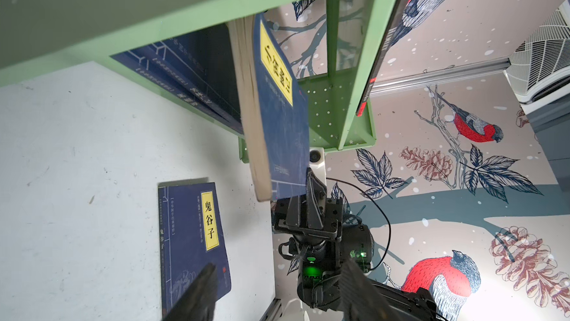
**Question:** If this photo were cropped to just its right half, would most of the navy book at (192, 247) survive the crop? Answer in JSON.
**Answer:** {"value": "no"}

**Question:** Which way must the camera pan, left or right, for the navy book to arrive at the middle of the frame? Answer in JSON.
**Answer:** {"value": "left"}

